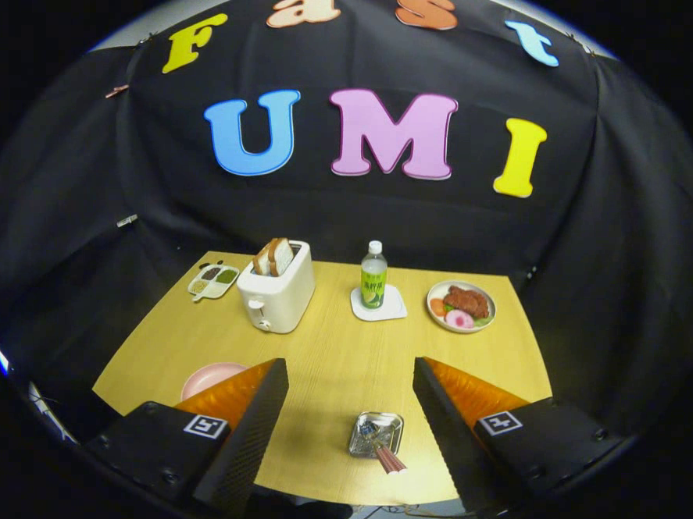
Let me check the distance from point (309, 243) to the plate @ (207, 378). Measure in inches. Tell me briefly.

About 24 inches apart.

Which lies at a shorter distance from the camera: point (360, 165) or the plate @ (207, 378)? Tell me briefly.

The plate @ (207, 378), by the look of it.

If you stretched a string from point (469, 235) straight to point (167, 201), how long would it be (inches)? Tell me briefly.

Best guess: 47 inches.

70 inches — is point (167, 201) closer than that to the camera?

yes

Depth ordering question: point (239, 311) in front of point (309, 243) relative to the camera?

yes

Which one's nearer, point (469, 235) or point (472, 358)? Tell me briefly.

Point (472, 358) is the nearer one.

